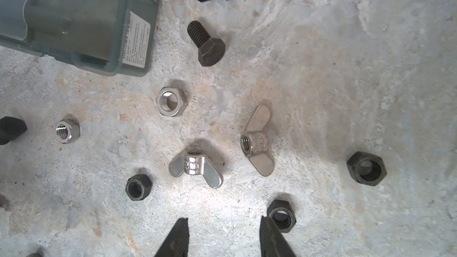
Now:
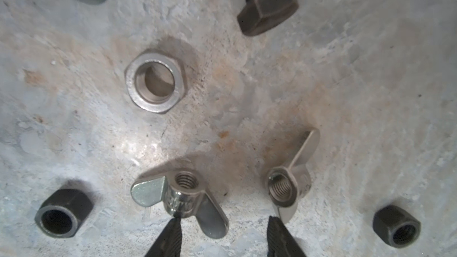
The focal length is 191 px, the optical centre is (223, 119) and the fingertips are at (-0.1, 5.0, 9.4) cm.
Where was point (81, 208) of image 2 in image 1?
[145, 181]
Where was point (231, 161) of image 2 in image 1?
[221, 140]
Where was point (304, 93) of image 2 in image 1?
[252, 86]
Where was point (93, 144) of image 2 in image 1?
[149, 145]
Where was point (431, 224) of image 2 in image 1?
[414, 165]
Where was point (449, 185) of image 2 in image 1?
[407, 123]
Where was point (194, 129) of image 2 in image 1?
[196, 124]
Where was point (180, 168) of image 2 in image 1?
[192, 149]
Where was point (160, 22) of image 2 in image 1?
[170, 75]
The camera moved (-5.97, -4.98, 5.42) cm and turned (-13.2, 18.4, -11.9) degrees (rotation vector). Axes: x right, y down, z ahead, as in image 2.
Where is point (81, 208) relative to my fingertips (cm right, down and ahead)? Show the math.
Same point in image 1: (145, 181)
Lens distortion: small
Corrected for the turn = (145, 181) rotated by (13.2, -18.4, 11.9) degrees = (56, 116)
Disparity in y = 116 - 208 = -92 px
Pixels from centre = 116 - 119 = -3 px
Depth = (focal length * move down - pixels from centre * move ahead) / disparity = (191 * (-4.98) - (-3) * 5.42) / (-92) = (-951.18 - (-16.26)) / (-92) = -934.92 / (-92) = 10.2 cm
Right of the camera: about -7.5 cm
Down from the camera: about 4.4 cm
Offset = (right, down, depth) - fingertips = (-7.5, 4.4, 10.2) - (-0.1, 5.0, 9.4) = (-7.4, -0.6, 0.8) cm
Is that point where the fingertips would close? no
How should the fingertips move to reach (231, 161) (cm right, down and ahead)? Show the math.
Same point in image 1: (221, 140)
Lens distortion: small
Corrected for the turn = (221, 140) rotated by (13.2, -18.4, 11.9) degrees = (157, 88)
Disparity in x = 157 - 231 = -74 px
Pixels from centre = 157 - 223 = -66 px
Depth = (focal length * move right - pixels from centre * move ahead) / disparity = (191 * (-5.97) - (-66) * 5.42) / (-74) = (-1140.27 - (-357.72)) / (-74) = -782.55 / (-74) = 10.6 cm
Right of the camera = (x - centre x) * depth / focal length = (231 - 223) * 10.6 / 191 = 0.4 cm
Down from the camera = (y - centre y) * depth / focal length = (161 - 119) * 10.6 / 191 = 2.3 cm
Offset = (right, down, depth) - fingertips = (0.4, 2.3, 10.6) - (-0.1, 5.0, 9.4) = (0.5, -2.7, 1.2) cm
Is that point where the fingertips would close? no
